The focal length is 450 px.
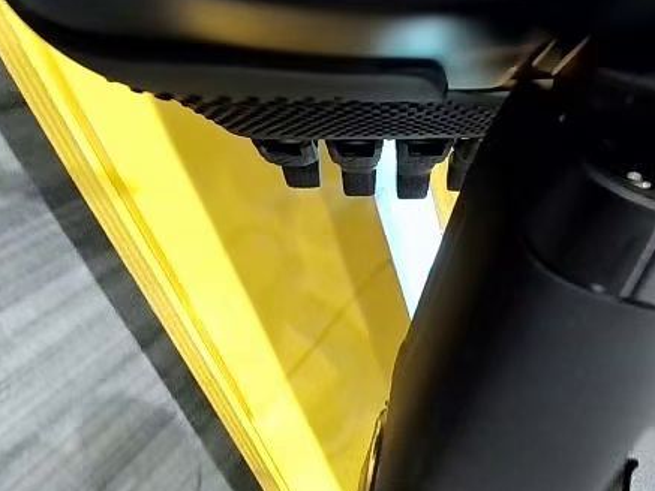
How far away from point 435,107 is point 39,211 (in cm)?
62.7

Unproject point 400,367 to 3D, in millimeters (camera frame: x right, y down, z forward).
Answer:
(14, 22, 83)

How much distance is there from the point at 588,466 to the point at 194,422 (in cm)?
78.6

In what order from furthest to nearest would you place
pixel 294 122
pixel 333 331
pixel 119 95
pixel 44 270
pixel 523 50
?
pixel 333 331
pixel 44 270
pixel 119 95
pixel 294 122
pixel 523 50

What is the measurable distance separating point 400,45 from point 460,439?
0.059m

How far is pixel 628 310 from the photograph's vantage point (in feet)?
0.177

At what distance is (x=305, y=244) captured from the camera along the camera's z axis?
0.668 meters

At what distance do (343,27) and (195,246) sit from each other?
0.497m

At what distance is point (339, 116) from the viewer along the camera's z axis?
0.278 feet

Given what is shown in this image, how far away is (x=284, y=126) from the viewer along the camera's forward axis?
3.66 inches

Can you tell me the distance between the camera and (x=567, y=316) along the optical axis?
5.7cm

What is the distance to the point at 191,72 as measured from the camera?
6.7 cm

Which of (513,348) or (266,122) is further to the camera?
(266,122)

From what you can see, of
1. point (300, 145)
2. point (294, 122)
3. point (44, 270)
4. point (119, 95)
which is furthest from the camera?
point (44, 270)

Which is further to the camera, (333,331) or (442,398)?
(333,331)

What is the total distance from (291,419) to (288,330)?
5.00 inches

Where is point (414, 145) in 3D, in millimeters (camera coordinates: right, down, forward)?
(27, -31, 135)

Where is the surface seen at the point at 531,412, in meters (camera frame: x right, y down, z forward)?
(0.030, 0.025, 0.064)

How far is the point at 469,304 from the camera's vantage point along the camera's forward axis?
6.5 cm

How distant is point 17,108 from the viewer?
57.3cm

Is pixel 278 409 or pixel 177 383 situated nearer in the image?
pixel 278 409

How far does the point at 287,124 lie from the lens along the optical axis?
92 millimetres

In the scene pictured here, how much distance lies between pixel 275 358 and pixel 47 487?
301 millimetres
